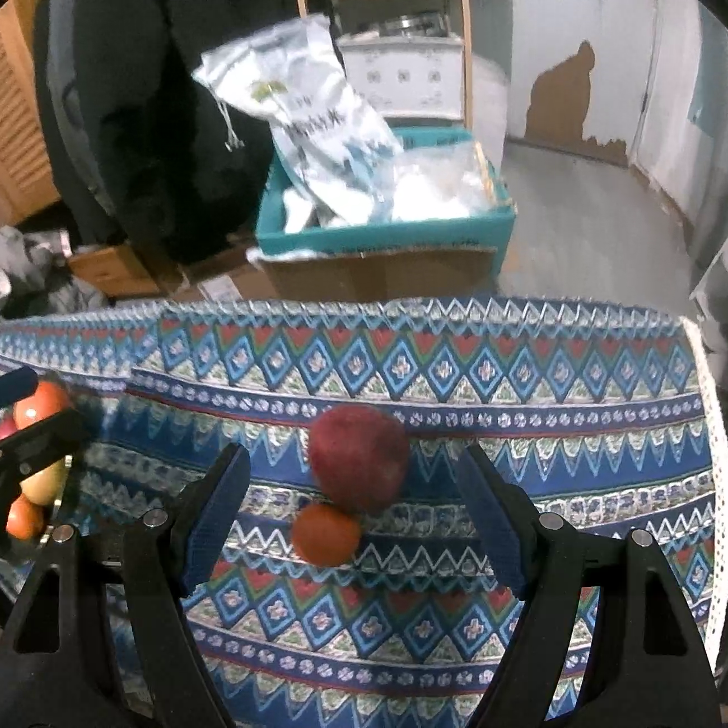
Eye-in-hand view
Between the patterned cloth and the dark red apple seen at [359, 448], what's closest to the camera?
the dark red apple
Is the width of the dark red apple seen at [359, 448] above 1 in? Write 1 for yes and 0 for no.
1
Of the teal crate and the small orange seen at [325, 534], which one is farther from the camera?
the teal crate
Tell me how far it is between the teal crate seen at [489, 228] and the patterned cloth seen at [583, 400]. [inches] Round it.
10 in
